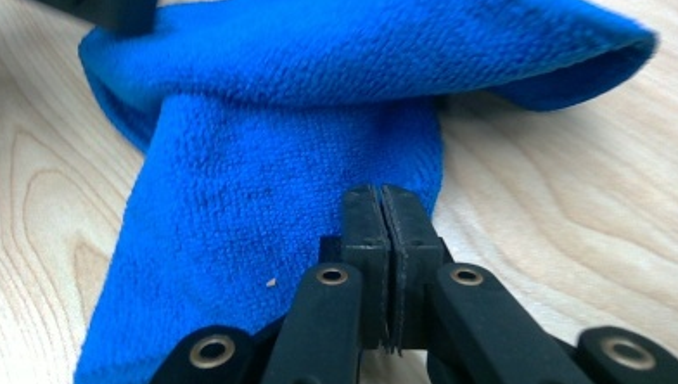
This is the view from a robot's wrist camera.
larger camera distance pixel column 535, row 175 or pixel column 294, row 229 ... pixel column 535, row 175
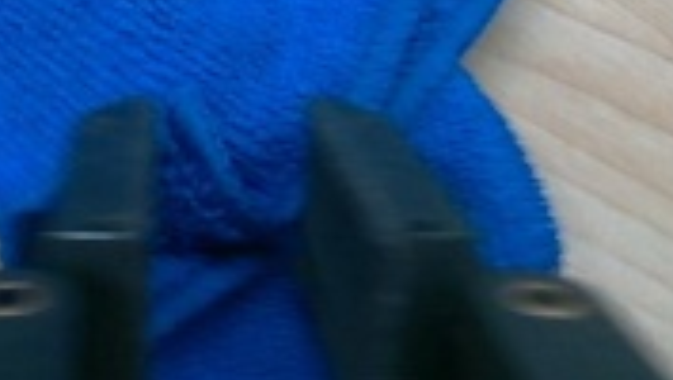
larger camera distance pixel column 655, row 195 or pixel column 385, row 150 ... pixel column 655, row 195
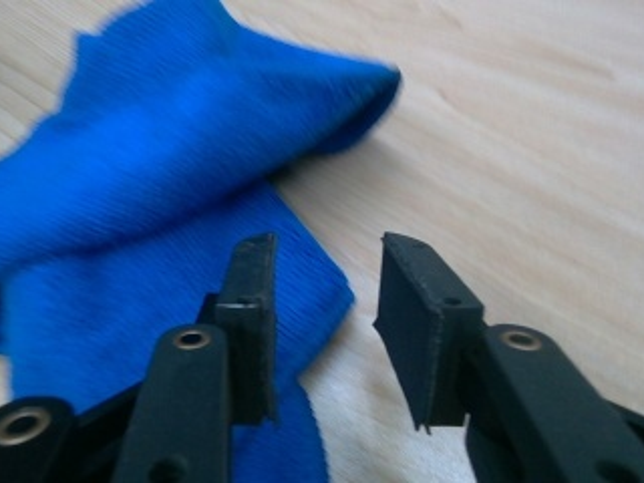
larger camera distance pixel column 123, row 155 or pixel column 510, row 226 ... pixel column 510, row 226
